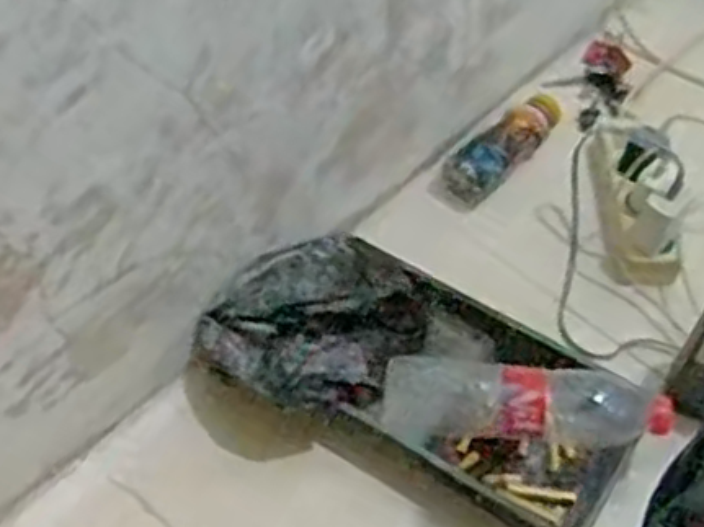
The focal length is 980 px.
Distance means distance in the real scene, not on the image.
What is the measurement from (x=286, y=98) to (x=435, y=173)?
0.874ft

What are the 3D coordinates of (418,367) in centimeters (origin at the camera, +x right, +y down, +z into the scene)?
(5.5, 8.6, 79.8)

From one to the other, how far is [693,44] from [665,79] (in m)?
0.100

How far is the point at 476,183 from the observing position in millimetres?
1003

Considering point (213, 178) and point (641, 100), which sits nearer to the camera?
point (213, 178)

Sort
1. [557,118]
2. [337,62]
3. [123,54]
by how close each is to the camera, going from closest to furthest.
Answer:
[123,54] < [337,62] < [557,118]

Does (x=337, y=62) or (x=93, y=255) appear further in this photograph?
(x=337, y=62)

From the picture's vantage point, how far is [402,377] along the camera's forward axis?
0.796 meters

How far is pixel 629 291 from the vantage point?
0.951 m

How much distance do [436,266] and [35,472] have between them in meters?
0.408

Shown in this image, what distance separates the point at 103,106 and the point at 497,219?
48.7 centimetres

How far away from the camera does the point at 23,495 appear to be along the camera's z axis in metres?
0.811

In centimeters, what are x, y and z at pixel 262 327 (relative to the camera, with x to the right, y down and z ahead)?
(-7.4, 5.3, 80.7)

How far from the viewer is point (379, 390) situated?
0.797 m

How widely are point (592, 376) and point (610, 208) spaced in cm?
24.5

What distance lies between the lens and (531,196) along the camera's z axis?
3.330ft

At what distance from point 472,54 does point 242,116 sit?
30.8cm

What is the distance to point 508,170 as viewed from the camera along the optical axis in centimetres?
102.0

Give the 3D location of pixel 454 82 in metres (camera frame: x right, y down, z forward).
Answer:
(0.102, -0.180, 0.977)

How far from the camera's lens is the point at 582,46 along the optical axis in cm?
114.9

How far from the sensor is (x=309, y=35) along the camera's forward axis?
2.408 ft

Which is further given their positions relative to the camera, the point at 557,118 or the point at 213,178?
the point at 557,118

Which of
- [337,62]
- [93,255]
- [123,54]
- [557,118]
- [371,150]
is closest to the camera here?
[123,54]
